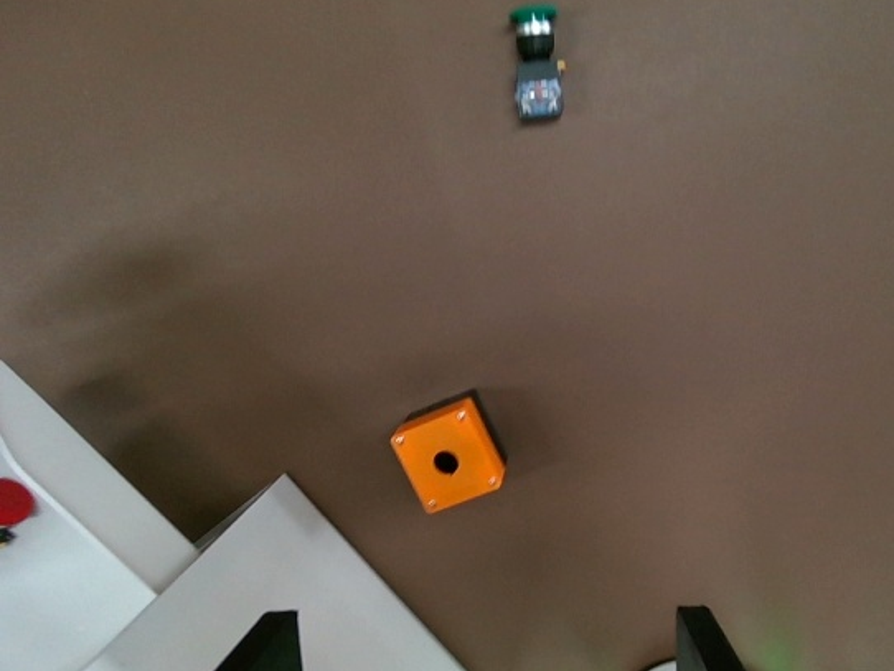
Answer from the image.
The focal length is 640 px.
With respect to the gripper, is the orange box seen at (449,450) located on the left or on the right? left
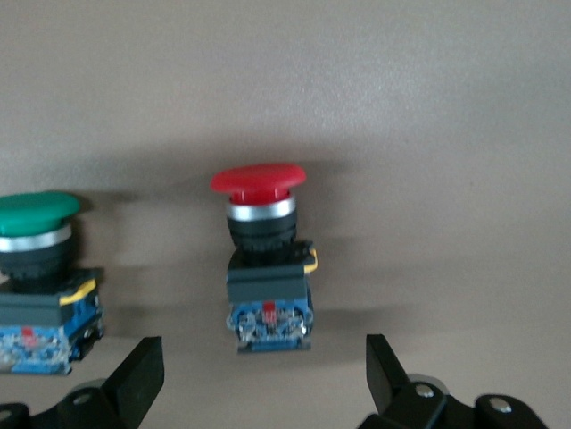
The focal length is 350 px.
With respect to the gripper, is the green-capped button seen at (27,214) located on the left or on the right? left
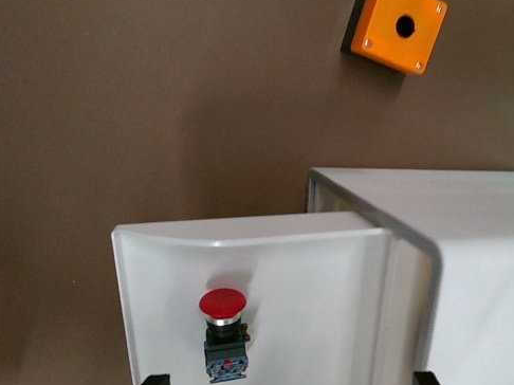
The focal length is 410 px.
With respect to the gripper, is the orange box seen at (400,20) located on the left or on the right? right
